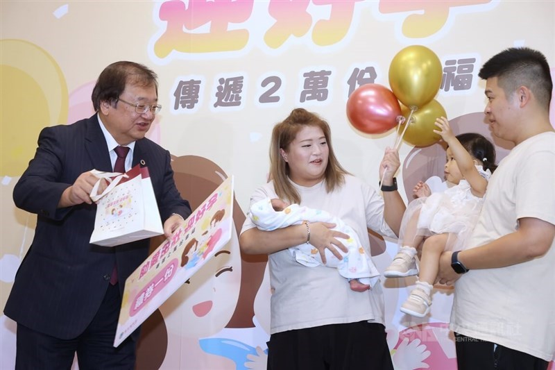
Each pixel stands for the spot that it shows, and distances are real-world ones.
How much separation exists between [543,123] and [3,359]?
10.1ft

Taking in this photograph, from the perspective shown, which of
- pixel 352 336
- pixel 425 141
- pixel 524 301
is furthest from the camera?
pixel 425 141

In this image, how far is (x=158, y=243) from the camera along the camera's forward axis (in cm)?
314

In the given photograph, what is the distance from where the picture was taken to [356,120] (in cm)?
255

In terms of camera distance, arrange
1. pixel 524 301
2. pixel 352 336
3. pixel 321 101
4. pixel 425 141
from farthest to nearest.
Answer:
pixel 321 101, pixel 425 141, pixel 352 336, pixel 524 301

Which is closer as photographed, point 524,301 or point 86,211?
point 524,301

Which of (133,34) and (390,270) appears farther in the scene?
(133,34)

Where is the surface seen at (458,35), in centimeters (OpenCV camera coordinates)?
(92, -77, 289)

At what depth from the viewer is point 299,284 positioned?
2.22 m

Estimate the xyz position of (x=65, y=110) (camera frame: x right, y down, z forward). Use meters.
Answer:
(-1.29, -0.46, 3.43)

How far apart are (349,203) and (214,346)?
4.05ft

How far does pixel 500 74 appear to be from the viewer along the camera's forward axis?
1981 mm

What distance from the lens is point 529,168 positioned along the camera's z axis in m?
1.79

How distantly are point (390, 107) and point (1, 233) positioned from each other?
2.43m

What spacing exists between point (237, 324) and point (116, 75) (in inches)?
56.9

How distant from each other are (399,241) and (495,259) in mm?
593

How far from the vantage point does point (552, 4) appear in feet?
9.09

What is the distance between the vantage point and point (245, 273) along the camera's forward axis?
3049 mm

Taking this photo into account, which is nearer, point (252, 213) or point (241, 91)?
point (252, 213)

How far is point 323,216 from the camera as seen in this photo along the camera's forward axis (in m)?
2.23

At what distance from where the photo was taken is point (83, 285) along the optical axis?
2230 mm

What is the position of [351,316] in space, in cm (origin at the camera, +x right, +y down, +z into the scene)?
(28, 50, 216)

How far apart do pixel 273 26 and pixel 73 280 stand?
1.76 meters
